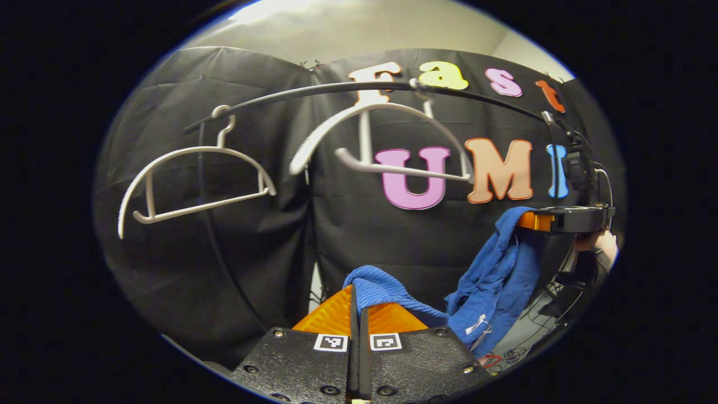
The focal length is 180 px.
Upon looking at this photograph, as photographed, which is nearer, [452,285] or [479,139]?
[479,139]

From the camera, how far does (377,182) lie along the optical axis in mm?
775

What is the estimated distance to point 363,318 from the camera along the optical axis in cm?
8.2

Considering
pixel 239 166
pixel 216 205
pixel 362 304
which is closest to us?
pixel 362 304

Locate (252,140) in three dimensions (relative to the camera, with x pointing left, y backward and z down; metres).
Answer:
(0.405, -0.558, -0.275)

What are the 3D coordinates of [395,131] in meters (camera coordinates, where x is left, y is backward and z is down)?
(-0.155, -0.688, -0.350)

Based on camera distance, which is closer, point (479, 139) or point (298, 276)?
point (479, 139)

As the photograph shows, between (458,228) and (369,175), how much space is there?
467mm

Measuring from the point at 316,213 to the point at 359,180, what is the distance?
30.4 centimetres

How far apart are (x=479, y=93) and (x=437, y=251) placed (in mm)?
838

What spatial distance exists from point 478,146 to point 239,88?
974 millimetres

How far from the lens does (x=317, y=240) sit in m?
0.914

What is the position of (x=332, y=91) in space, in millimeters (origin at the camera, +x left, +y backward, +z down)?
(37, -210, -185)

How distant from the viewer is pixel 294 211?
2.496ft

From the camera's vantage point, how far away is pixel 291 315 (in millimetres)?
597

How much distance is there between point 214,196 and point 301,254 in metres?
0.490

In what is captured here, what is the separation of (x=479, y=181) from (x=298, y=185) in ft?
2.557

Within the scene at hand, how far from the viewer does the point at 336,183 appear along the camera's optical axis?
0.858m

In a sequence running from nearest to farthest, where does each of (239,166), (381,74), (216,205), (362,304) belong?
(362,304), (216,205), (239,166), (381,74)

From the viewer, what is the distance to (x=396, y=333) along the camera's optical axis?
0.206ft

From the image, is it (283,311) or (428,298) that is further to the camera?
(428,298)

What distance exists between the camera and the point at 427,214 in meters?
0.705

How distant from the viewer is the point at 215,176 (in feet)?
1.382
